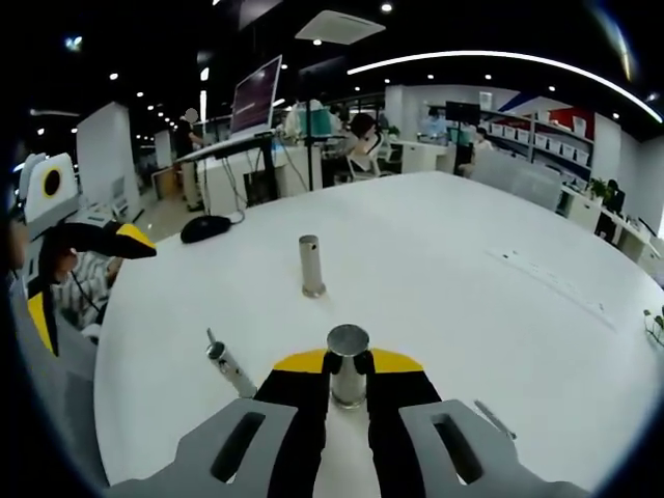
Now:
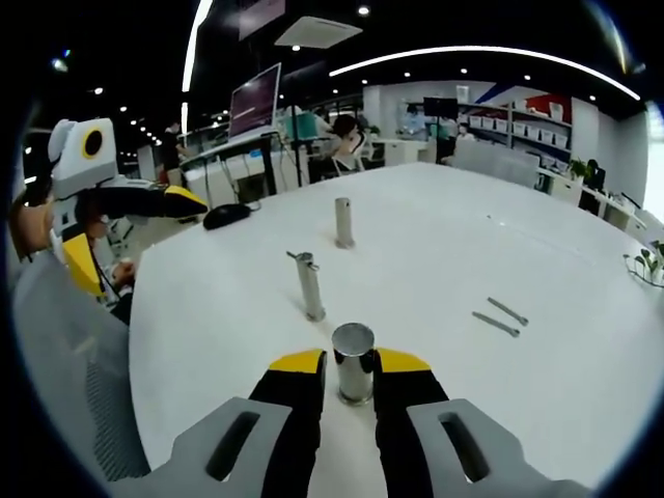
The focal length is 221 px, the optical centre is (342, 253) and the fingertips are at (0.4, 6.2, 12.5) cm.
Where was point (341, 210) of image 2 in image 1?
[307, 253]
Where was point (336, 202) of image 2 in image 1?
[301, 243]
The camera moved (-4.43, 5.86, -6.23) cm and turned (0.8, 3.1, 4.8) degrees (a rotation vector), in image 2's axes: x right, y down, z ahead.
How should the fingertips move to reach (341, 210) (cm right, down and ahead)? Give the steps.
Match in image 1: (307, 253)
Lens distortion: small
With the camera's turn undone = (307, 253) rotated by (-0.8, -3.1, -4.8) degrees = (295, 260)
Parallax in y = 260 - 210 = 50 px
Pixels from centre = 260 - 253 = 7 px
Depth = (focal length · move down - pixels from centre · move ahead) / parallax = (221 · 5.86 - 7 · (-6.23)) / 50 = (1295.06 - (-43.61)) / 50 = 1338.67 / 50 = 26.8 cm
Right of the camera ≈ -0.1 cm
Down from the camera ≈ -5.4 cm
Offset = (right, down, depth) - fingertips = (-0.1, -5.4, 26.8) - (0.4, 6.2, 12.5) = (-0.5, -11.6, 14.3) cm
Between the fingers? no
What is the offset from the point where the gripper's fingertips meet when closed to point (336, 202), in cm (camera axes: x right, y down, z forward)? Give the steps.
Match in image 1: (301, 243)
Lens distortion: small
With the camera's turn undone = (301, 243) rotated by (-0.8, -3.1, -4.8) degrees = (288, 250)
Parallax in x = 288 - 336 = -48 px
Pixels from centre = 288 - 342 = -54 px
Depth = (focal length · move right - pixels from centre · move ahead) / parallax = (221 · (-4.43) - (-54) · (-6.23)) / (-48) = (-979.03 - 336.42) / (-48) = -1315.45 / (-48) = 27.4 cm
Right of the camera ≈ -0.8 cm
Down from the camera ≈ -6.5 cm
Offset = (right, down, depth) - fingertips = (-0.8, -6.5, 27.4) - (0.4, 6.2, 12.5) = (-1.2, -12.7, 14.9) cm
Between the fingers? no
